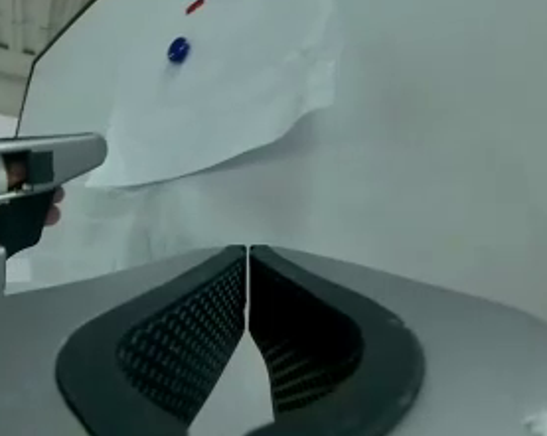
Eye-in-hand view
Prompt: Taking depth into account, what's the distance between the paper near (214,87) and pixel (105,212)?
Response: 19.6 cm

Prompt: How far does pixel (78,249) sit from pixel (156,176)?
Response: 18.0 cm

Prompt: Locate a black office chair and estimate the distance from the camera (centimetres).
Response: Black office chair not found

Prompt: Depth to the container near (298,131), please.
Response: Not visible

